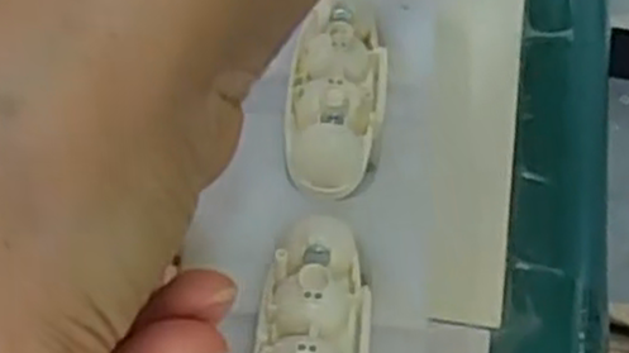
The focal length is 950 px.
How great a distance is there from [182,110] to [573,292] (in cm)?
14.7

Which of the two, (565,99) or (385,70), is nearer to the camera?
(385,70)

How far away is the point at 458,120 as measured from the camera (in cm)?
27.3

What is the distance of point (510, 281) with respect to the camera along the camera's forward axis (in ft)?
0.831

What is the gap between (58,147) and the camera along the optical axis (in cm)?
13.9

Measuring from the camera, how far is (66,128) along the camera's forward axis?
13.9cm

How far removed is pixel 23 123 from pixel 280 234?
0.354 feet

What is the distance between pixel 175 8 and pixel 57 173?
0.030 meters

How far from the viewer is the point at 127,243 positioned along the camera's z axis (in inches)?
5.80

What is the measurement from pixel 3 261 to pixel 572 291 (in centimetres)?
16.4

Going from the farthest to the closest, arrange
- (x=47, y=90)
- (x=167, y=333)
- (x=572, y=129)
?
1. (x=572, y=129)
2. (x=167, y=333)
3. (x=47, y=90)

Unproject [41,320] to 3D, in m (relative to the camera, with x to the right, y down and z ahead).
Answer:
(-0.042, 0.022, 0.145)

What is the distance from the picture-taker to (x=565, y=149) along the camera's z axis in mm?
281

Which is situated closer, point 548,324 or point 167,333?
point 167,333

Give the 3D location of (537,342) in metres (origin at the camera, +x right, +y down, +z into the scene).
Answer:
(0.058, 0.043, 0.247)

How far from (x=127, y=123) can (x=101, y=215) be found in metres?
0.015

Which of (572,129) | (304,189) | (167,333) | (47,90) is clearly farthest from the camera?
(572,129)

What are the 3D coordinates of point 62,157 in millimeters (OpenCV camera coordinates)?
(-37, -3, 140)

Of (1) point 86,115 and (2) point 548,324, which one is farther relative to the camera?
(2) point 548,324

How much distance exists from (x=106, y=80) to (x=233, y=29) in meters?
0.025

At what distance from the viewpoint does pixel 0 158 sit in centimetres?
13.9

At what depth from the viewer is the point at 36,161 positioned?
0.139m

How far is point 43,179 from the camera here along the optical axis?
140mm
